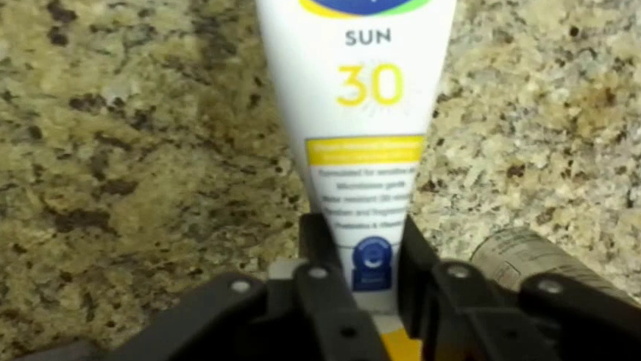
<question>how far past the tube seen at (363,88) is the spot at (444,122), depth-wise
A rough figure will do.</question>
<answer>0.14 meters.</answer>
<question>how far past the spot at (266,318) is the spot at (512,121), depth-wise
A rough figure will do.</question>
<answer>0.18 meters.</answer>
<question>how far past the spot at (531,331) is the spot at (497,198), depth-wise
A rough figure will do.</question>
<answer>0.21 meters.</answer>
